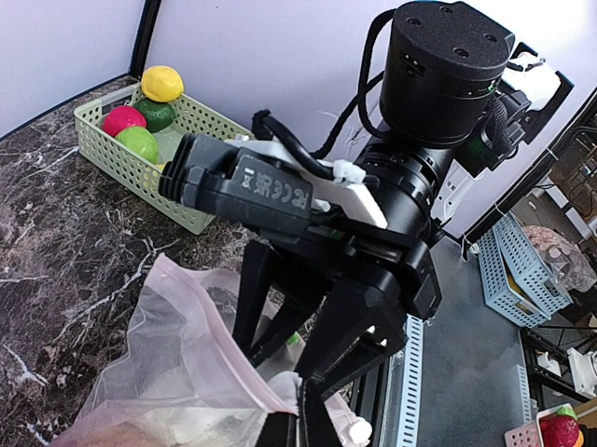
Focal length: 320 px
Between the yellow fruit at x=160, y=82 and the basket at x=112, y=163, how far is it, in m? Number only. 0.173
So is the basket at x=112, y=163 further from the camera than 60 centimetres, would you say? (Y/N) N.
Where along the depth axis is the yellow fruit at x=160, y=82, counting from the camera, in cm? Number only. 49.3
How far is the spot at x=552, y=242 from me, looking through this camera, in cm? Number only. 57.5
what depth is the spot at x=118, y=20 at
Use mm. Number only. 558
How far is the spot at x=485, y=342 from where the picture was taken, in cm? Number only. 58.0
